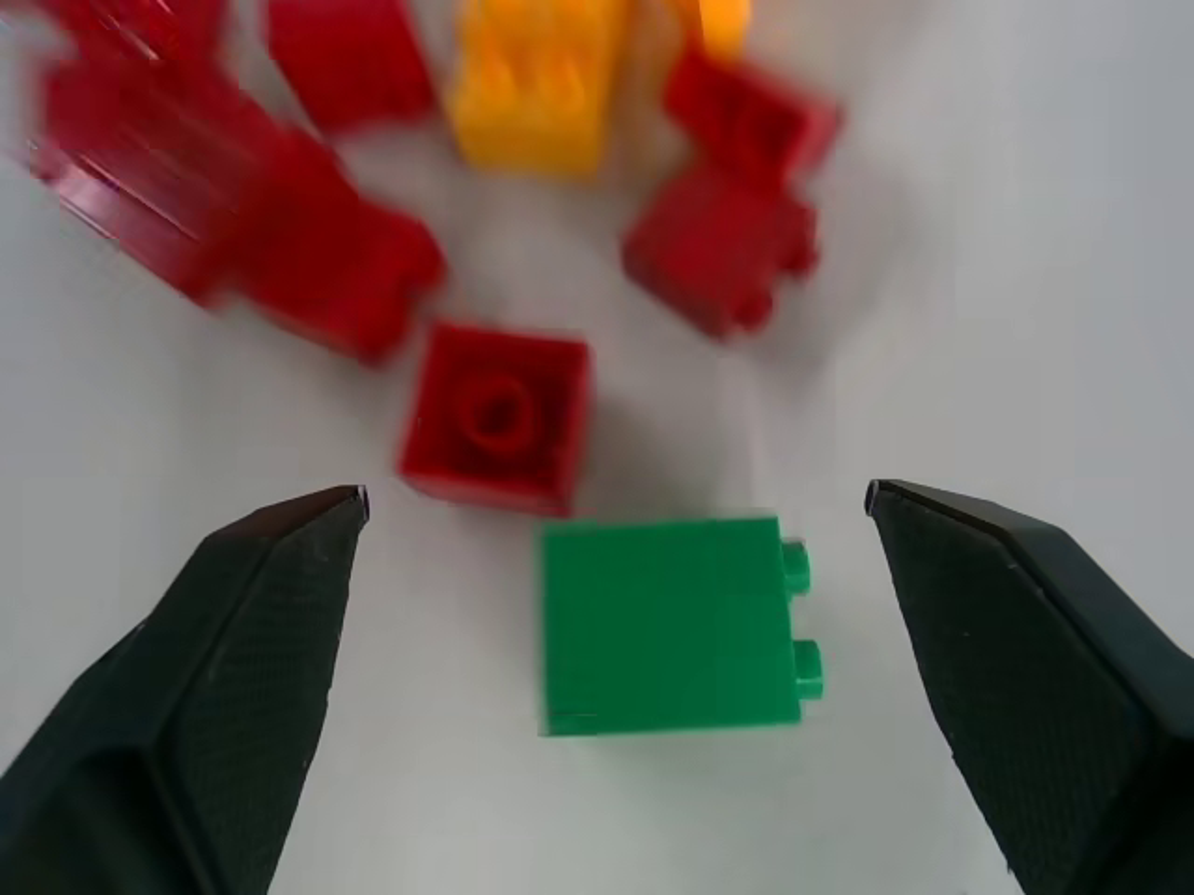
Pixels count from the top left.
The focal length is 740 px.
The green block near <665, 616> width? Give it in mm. Something like 36 mm.
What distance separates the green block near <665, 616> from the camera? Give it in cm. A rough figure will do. It's roughly 11 cm from the lens.
